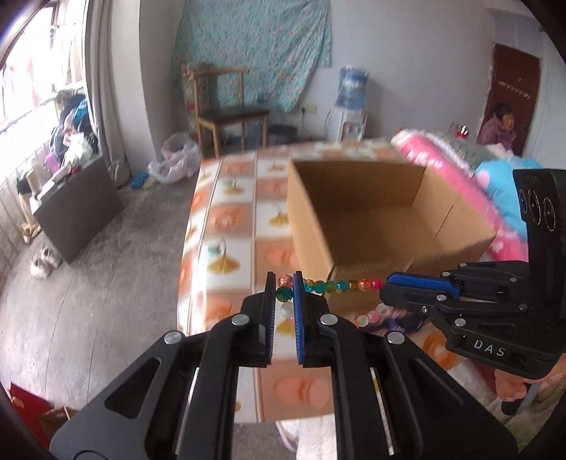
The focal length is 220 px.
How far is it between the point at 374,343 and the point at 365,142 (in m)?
0.791

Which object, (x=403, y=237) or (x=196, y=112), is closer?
(x=403, y=237)

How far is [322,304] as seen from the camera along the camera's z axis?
9.4 cm

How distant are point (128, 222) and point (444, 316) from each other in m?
1.385

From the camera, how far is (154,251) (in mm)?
898

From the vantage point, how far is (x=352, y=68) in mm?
1395

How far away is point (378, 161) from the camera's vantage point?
37.2 centimetres

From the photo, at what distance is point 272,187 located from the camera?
481 millimetres

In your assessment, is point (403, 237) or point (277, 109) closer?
point (403, 237)

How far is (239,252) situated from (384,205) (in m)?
0.321

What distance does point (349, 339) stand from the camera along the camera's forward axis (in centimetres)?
6.7

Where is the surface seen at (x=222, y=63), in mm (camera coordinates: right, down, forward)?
(-530, -1365, 1407)

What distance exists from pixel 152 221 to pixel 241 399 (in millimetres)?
1124

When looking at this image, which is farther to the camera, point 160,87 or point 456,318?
point 160,87

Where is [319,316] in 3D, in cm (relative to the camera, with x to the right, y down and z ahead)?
(1.4, 3.8, 8.3)

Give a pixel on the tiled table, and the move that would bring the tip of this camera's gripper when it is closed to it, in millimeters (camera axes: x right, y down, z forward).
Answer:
(226, 226), offset (-104, -32, 250)

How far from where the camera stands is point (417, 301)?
0.117 m

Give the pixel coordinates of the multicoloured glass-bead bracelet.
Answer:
[329,285]

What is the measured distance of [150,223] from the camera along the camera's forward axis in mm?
1036
